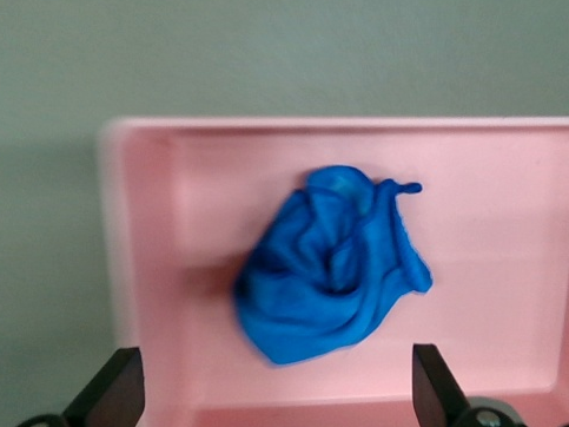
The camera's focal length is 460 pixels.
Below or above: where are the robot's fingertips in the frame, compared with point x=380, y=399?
above
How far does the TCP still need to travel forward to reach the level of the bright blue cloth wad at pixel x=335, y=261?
13.9 centimetres
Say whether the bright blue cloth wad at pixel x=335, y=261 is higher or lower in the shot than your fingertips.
higher
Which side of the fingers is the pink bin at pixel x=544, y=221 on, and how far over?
19.0 centimetres to the right
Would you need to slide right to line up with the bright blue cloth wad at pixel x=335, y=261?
yes
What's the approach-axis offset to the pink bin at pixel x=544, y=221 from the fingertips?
17.8 centimetres
